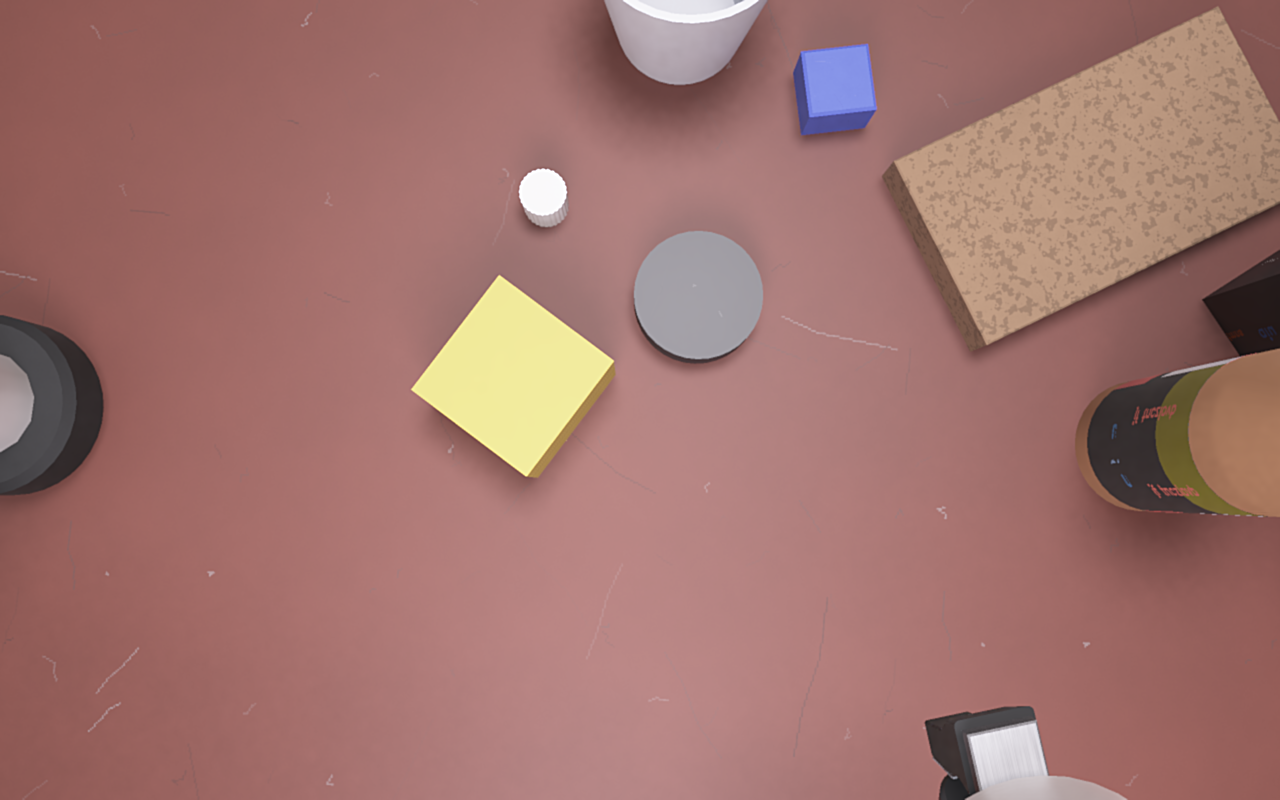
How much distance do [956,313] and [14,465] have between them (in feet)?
1.369

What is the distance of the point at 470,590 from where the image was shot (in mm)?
548

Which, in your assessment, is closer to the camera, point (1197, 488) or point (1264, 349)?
point (1197, 488)

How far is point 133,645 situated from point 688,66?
358mm

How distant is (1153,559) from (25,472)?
49.9 centimetres

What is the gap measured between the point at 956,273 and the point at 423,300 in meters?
0.240

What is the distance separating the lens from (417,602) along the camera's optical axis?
54.7cm

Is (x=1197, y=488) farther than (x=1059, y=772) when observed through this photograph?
No

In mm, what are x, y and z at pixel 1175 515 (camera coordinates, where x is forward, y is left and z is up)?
(552, -244, -53)

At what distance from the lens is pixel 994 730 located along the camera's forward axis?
0.893ft

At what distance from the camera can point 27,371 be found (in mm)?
519

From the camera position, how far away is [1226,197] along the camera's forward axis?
21.06 inches

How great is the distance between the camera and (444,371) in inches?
19.51

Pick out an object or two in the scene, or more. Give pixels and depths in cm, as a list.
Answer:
- cube [834, 89]: 53.5 cm
- block [516, 378]: 49.5 cm

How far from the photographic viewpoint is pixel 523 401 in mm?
495

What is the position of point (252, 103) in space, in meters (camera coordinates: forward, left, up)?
(0.564, 0.180, 0.138)

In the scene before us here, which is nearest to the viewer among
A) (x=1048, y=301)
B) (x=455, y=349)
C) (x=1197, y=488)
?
(x=1197, y=488)

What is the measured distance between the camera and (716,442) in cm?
55.3
